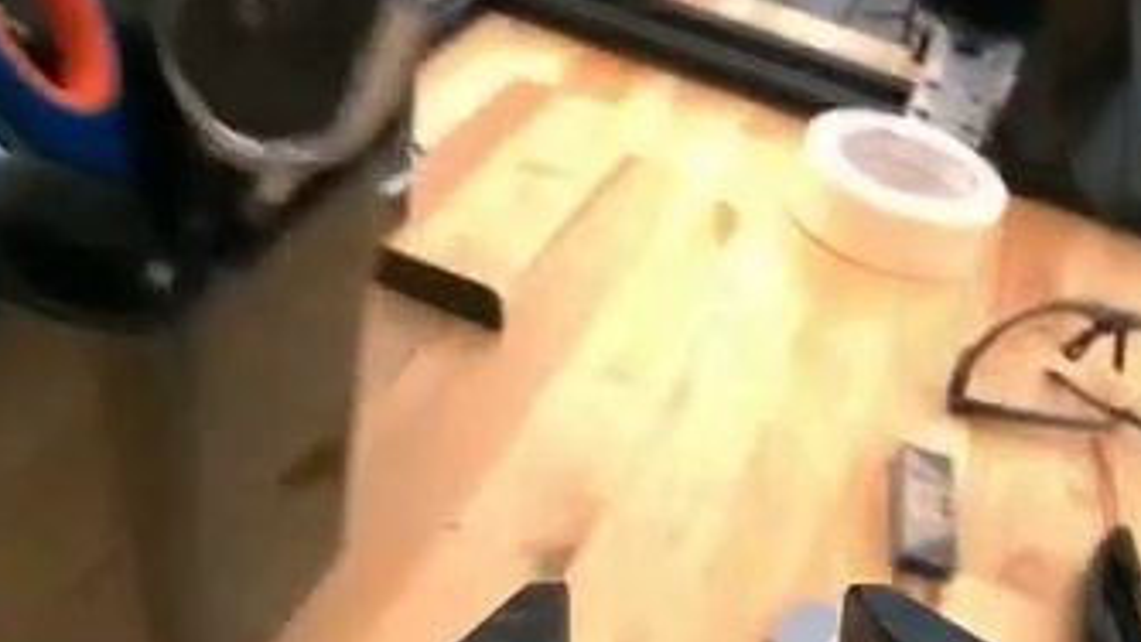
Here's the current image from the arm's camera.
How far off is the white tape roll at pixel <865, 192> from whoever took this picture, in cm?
Close to 57.5 cm.

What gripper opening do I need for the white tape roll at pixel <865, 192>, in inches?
I'd put it at 4.1 in.

